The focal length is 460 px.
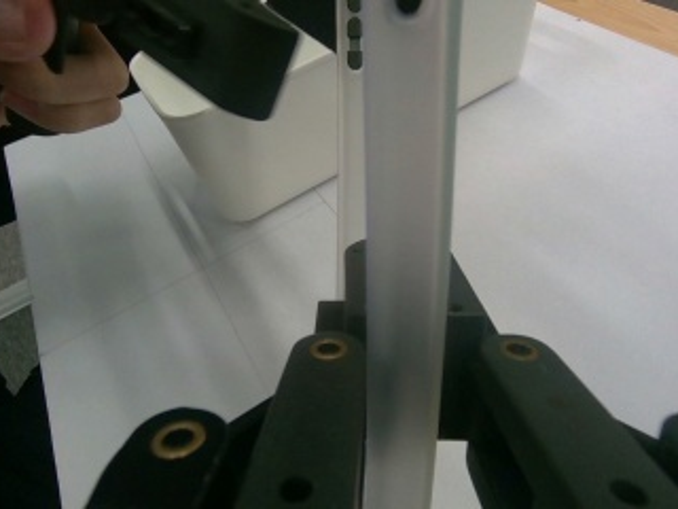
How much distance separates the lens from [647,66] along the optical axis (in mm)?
350

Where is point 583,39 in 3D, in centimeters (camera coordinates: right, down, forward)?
(21.0, -18.5, 38.8)

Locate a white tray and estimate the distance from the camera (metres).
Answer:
[263,149], 0.276 metres

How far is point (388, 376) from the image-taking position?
0.076 metres

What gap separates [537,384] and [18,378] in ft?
4.643

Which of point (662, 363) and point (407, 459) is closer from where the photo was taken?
point (407, 459)

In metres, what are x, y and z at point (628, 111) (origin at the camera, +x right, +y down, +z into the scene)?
(0.208, -0.103, 0.324)

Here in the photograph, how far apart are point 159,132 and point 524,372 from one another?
39.9 cm

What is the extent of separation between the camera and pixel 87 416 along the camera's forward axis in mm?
249

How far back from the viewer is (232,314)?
274 mm

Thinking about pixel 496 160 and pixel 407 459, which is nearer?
pixel 407 459

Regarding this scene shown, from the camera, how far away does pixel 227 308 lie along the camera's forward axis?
0.909ft

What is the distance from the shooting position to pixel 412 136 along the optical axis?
61 millimetres

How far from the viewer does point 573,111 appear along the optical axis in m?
0.332

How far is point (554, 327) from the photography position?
23.4 centimetres

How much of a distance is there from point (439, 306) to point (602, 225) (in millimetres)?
242

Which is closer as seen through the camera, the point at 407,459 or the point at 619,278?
the point at 407,459

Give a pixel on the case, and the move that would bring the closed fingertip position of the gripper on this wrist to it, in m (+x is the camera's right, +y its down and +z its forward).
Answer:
[409, 189], offset (-0.002, -0.015, -0.047)

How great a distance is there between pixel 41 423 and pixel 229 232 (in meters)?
0.199
